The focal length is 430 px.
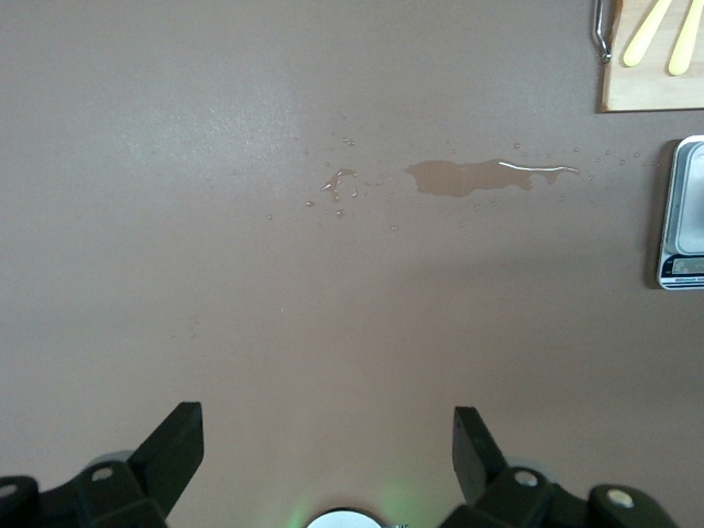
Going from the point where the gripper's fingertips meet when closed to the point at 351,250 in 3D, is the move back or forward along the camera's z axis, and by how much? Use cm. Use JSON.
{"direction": "forward", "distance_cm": 42.9}

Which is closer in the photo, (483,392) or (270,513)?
(483,392)

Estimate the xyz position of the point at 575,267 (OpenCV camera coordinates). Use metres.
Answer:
(0.311, -0.001, 0.598)

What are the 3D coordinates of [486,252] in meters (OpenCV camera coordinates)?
(0.183, -0.023, 0.594)

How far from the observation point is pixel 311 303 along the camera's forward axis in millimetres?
613

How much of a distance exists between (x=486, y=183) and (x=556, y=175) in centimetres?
9.3

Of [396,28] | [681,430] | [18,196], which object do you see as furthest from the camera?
[681,430]

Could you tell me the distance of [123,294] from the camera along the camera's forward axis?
61.1cm

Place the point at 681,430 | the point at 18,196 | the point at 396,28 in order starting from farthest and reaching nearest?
the point at 681,430
the point at 18,196
the point at 396,28

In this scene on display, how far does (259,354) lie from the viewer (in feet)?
2.080

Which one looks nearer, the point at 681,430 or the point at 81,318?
the point at 81,318

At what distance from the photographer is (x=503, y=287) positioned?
606mm

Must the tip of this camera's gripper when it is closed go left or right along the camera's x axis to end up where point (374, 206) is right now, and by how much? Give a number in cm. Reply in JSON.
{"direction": "right", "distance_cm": 3.6}

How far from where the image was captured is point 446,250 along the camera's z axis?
593mm

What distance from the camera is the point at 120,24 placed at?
20.60 inches

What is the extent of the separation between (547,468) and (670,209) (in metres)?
0.430

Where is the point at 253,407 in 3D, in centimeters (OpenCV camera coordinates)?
(-15.7, 21.4, 65.6)

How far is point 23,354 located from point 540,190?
30.96 inches

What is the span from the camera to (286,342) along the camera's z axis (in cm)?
62.9

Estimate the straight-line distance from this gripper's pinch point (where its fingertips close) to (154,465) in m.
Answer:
0.067

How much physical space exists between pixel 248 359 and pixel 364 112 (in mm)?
387

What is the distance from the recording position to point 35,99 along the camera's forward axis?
1.789 feet

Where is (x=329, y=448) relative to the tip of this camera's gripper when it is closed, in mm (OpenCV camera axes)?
(-31, 222, 509)

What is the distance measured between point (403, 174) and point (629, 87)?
0.298 m

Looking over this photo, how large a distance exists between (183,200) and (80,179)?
139 millimetres

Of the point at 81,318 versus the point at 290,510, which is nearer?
the point at 81,318

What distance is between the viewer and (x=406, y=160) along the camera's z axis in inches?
22.16
